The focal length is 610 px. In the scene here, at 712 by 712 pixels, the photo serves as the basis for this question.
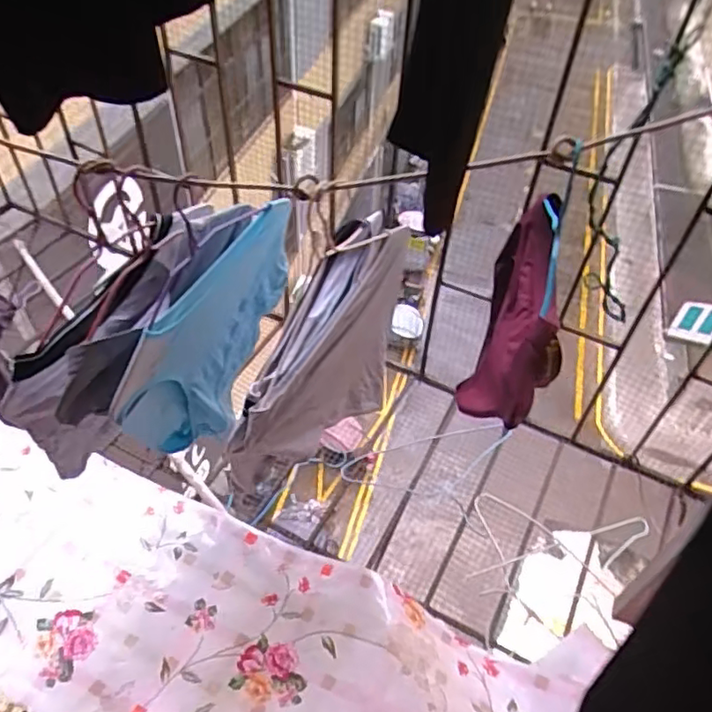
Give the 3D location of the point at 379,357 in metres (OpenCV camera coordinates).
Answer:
(0.036, 0.002, 0.940)

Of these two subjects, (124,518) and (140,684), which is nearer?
(140,684)

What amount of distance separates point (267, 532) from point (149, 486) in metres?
0.229

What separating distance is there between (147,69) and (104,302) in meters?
0.323

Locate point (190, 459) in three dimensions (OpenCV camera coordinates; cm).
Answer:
(-29.5, 18.5, 109.1)

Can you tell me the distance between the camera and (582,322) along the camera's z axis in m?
0.967

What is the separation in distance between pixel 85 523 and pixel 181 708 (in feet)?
1.132

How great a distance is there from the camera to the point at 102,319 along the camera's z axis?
77.4cm

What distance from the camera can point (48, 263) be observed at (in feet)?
4.417

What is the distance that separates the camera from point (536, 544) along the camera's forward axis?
3.448 feet

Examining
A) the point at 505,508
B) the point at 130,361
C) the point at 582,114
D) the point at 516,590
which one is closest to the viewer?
the point at 130,361

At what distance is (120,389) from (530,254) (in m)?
0.563

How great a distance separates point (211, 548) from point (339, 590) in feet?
0.765

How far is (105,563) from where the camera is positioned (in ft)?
3.233

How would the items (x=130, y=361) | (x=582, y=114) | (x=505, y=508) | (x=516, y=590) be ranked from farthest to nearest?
(x=505, y=508)
(x=516, y=590)
(x=582, y=114)
(x=130, y=361)

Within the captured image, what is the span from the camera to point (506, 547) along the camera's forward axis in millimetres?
1053

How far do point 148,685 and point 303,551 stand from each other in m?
0.288

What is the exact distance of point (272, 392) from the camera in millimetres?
728

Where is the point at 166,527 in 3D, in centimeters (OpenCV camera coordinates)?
(-32.0, 29.0, 103.6)

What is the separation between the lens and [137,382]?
28.32 inches

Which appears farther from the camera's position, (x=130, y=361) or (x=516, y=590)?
(x=516, y=590)

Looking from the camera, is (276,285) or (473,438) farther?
(473,438)

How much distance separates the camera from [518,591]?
39.54 inches
